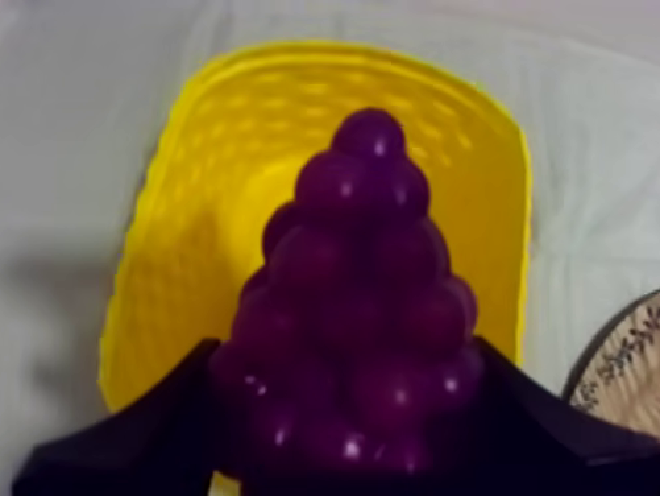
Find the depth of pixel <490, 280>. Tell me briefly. Close to 10.3 in.
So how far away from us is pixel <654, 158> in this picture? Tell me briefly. It's about 15.4 in away.
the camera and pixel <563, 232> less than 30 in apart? Yes.
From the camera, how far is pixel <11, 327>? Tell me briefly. About 12.7 in.
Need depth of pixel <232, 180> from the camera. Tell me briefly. Roughly 13.4 in.
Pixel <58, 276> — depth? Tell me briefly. 13.2 in, roughly.
